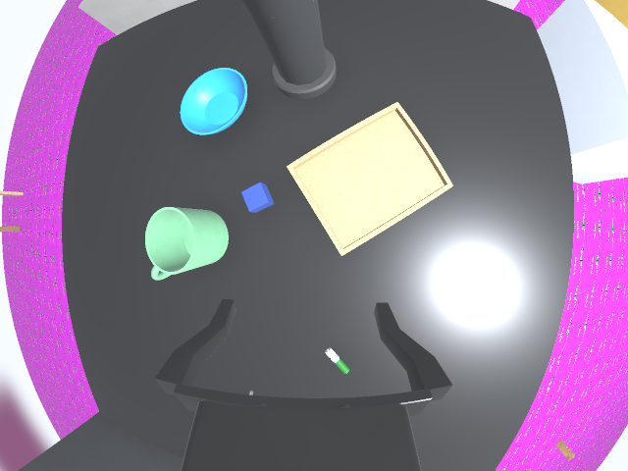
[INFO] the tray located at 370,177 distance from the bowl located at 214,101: 0.25 m.
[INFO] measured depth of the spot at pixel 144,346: 0.37 m.
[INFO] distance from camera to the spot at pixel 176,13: 0.33 m.
